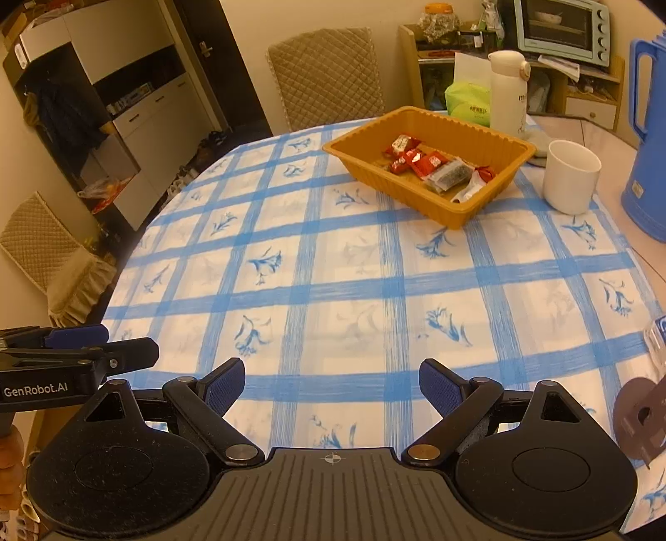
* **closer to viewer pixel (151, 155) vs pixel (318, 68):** pixel (318, 68)
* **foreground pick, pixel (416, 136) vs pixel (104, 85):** pixel (416, 136)
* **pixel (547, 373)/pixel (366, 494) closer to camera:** pixel (366, 494)
